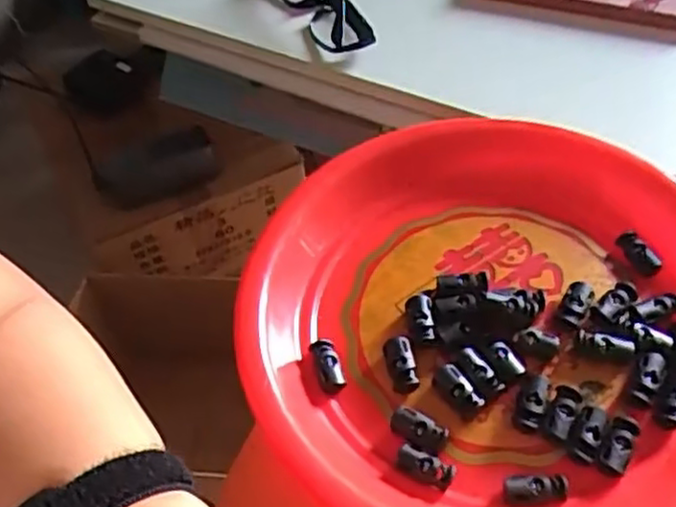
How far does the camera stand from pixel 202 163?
88.3cm

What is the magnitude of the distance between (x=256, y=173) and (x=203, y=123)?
87 millimetres

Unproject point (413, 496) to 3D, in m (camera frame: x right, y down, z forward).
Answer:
(0.034, 0.109, 0.323)

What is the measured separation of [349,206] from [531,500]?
0.627 feet

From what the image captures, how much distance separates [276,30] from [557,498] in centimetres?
36.7

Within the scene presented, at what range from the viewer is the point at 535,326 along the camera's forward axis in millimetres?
365

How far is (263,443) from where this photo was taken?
329 mm

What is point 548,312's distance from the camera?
375 mm

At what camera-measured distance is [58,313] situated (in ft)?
1.040

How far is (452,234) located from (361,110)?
129 mm

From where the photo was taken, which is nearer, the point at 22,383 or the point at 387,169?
the point at 22,383

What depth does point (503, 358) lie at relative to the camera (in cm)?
35.4

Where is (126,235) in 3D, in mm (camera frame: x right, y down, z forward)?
(-249, -21, 859)

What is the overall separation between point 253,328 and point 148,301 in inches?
23.36

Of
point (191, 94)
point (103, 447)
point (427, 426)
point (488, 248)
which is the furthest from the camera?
point (191, 94)

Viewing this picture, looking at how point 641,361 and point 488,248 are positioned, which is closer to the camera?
point 641,361

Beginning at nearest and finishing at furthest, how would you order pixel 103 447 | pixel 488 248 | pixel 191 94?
pixel 103 447 < pixel 488 248 < pixel 191 94

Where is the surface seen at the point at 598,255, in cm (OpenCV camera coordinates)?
(14.6, 0.1, 40.4)

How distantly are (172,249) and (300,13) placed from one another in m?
0.435

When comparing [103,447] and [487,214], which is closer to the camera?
[103,447]

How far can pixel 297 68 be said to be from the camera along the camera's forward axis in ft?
1.663

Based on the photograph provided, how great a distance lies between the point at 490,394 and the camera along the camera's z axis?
1.138ft

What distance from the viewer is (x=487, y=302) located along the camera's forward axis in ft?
1.216
